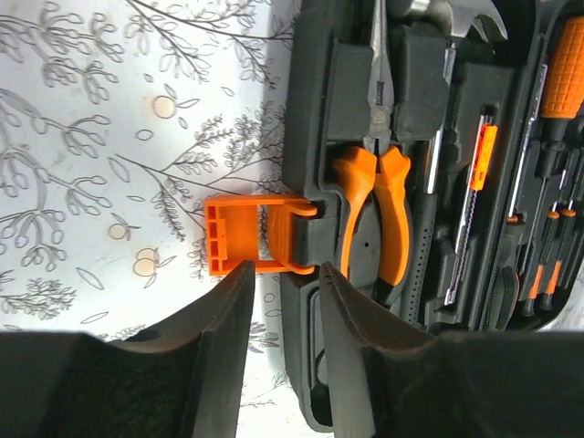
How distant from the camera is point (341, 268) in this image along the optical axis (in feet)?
0.57

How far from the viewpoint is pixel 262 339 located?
201mm

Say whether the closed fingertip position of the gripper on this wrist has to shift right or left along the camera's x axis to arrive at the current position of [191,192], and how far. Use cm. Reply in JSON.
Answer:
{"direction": "left", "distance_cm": 4.2}

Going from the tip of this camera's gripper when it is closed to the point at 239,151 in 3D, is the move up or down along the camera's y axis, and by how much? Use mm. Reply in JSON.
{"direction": "up", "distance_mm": 52}

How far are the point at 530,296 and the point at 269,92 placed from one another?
0.933 feet

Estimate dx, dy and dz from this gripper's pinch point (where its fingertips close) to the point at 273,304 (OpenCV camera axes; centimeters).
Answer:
(-0.8, 2.6, 4.8)

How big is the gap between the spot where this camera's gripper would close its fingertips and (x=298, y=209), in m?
0.03

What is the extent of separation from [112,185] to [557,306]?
0.37m

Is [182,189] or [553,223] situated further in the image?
[553,223]

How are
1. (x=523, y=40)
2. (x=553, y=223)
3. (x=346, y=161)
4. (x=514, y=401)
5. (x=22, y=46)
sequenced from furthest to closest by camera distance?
(x=553, y=223), (x=523, y=40), (x=346, y=161), (x=22, y=46), (x=514, y=401)

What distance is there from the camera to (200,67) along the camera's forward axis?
0.14 m

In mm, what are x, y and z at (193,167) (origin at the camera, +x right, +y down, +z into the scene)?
(-44, -24, 153)

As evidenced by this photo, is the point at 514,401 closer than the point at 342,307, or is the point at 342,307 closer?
the point at 514,401

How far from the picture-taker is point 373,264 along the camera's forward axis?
0.19 m

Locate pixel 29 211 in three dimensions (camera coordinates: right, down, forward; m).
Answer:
(-0.097, -0.005, 0.128)

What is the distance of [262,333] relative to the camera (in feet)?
0.65

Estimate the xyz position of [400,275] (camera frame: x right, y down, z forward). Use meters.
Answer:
(0.058, 0.028, 0.195)

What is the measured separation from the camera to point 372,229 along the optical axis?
18.5cm

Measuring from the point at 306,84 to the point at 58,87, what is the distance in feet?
0.29

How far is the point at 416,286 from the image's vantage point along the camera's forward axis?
0.21 metres

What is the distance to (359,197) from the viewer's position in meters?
0.17

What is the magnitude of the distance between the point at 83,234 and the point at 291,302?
0.10 metres

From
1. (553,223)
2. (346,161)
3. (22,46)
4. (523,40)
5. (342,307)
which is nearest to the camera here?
(342,307)

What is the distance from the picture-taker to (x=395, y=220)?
0.605 ft

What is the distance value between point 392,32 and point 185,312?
5.61 inches

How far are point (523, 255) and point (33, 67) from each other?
32.4cm
